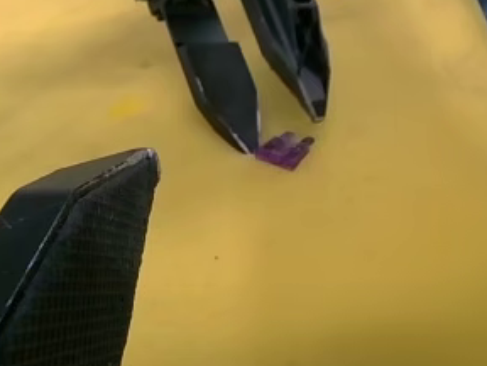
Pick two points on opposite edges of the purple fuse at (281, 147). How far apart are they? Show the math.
Actual span ≈ 1.7 cm
Opposite edges: (266, 142), (305, 155)
Span in pixels = √((305 − 266)² + (155 − 142)²) = 41 px
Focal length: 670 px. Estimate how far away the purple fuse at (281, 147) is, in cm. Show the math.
Distance = focal length × actual span ÷ span in pixels = 670 × 1.7 ÷ 41 = 27.8 cm
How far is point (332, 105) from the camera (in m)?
0.280
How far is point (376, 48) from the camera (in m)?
0.314
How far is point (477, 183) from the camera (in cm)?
24.0
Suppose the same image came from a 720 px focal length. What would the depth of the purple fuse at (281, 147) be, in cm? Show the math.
Distance = focal length × actual span ÷ span in pixels = 720 × 1.7 ÷ 41 = 29.9 cm
